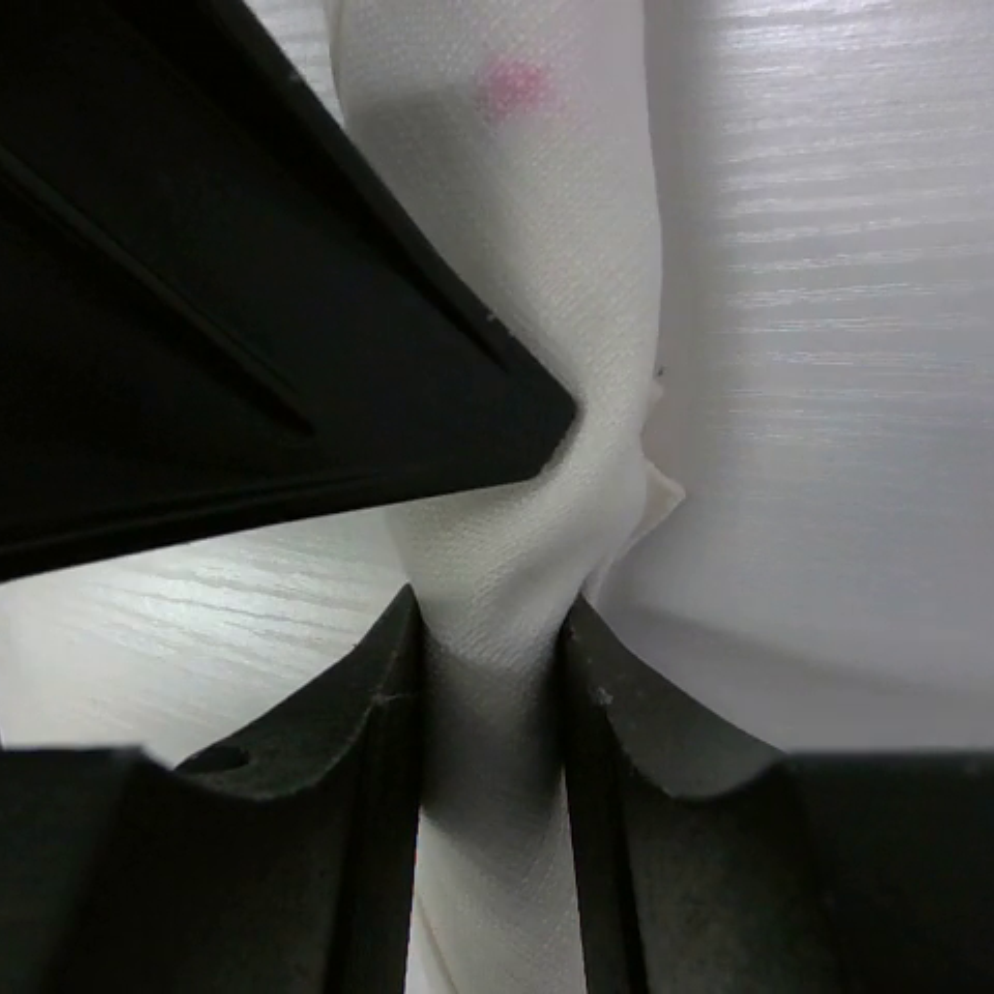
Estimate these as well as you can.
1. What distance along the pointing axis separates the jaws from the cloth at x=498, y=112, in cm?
2.8 cm
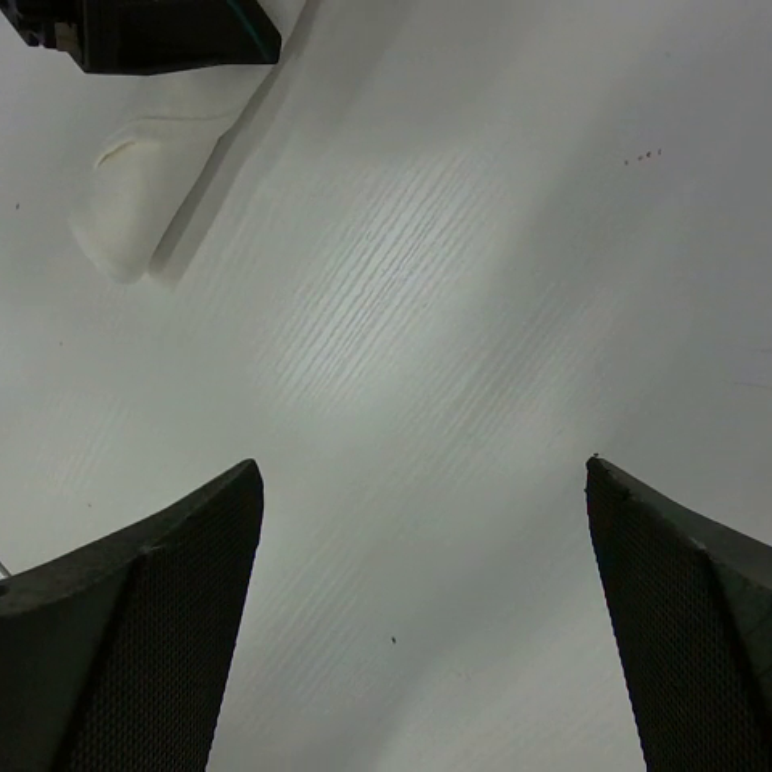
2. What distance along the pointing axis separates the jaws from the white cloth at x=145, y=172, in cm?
18.4 cm
